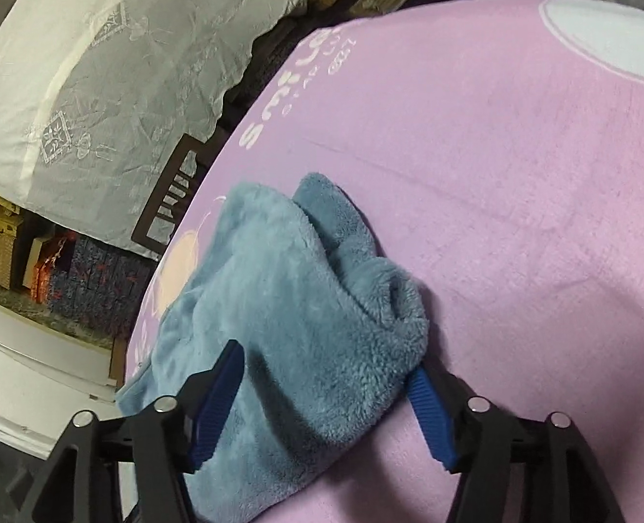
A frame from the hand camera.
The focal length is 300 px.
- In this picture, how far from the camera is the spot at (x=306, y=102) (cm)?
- 32.1cm
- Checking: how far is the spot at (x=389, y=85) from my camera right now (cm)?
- 20.4cm
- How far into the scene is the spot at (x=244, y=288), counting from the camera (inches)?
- 6.1in
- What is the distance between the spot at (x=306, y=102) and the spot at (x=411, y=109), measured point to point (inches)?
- 7.4in
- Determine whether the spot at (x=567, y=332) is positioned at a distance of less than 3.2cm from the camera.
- no
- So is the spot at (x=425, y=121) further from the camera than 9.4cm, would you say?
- yes
